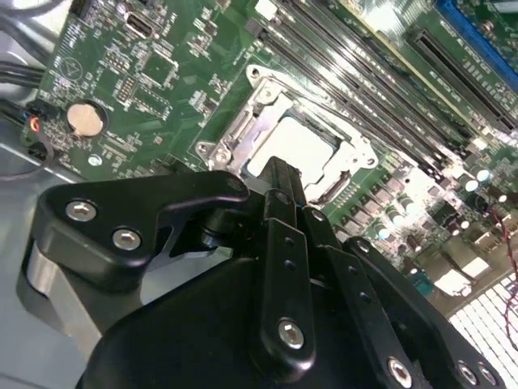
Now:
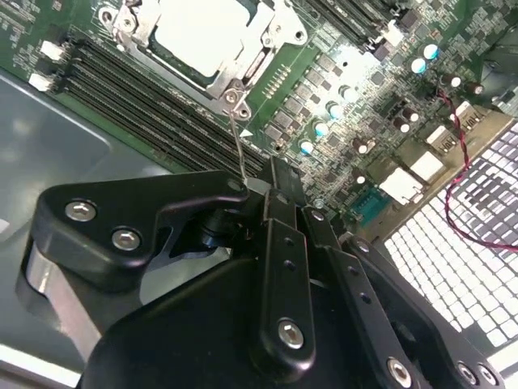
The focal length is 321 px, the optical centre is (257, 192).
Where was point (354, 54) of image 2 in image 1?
[415, 174]
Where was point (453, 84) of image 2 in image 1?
[500, 200]
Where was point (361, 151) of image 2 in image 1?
[417, 250]
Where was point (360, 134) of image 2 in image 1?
[414, 232]
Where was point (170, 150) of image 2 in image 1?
hidden
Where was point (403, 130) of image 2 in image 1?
[455, 233]
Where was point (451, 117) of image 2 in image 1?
[497, 225]
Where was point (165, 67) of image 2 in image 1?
hidden
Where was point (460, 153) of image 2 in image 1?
[505, 257]
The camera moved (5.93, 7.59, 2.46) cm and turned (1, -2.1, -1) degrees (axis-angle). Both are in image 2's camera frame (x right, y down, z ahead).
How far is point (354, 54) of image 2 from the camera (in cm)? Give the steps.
In image 1: (415, 174)
Lens distortion: small
With the camera's turn undone = (415, 174) rotated by (-1, 2.1, 1) degrees = (430, 182)
Disparity in y = 182 - 54 = 128 px
Pixels from centre = 182 - 192 = -10 px
Depth = (focal length × move down - pixels from centre × move ahead) / disparity = (321 × 7.59 - (-10) × 2.46) / 128 = (2436.39 - (-24.6)) / 128 = 2460.99 / 128 = 19.2 cm
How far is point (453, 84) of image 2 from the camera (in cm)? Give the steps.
In image 1: (500, 200)
Lens distortion: small
With the camera's turn undone = (500, 200) rotated by (-1, 2.1, 1) degrees = (519, 210)
Disparity in y = 210 - 84 = 126 px
Pixels from centre = 210 - 192 = 18 px
Depth = (focal length × move down - pixels from centre × move ahead) / disparity = (321 × 7.59 - 18 × 2.46) / 126 = (2436.39 - 44.28) / 126 = 2392.11 / 126 = 19.0 cm
